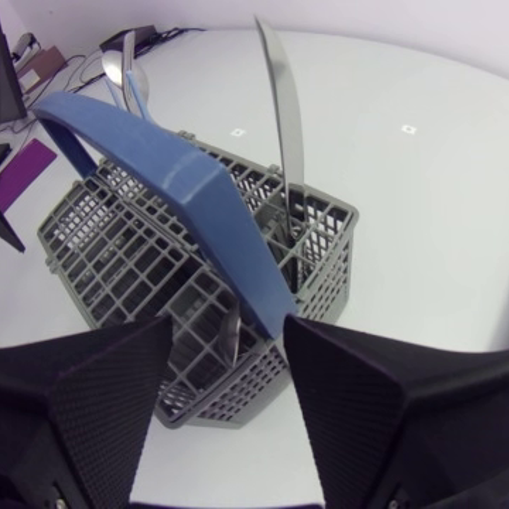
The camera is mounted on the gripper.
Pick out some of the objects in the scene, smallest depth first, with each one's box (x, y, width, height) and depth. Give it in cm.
metal knife: [255, 18, 52, 228]; 9.2 cm
metal spoon: [218, 301, 24, 67]; 11.8 cm
gray cutlery basket: [38, 133, 320, 295]; 19.9 cm
brown cardboard box: [17, 47, 49, 46]; 170.2 cm

